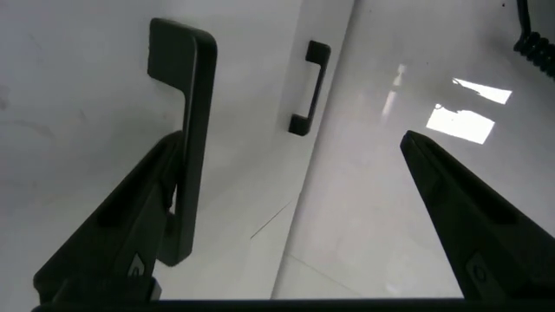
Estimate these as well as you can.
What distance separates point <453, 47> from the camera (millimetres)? 388 millimetres
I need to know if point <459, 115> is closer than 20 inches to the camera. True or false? True
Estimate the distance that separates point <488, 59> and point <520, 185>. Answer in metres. 0.180 metres
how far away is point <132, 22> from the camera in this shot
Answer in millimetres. 120 millimetres
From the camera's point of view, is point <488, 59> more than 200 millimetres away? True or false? True
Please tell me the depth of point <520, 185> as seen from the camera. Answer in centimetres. 39.6 centimetres
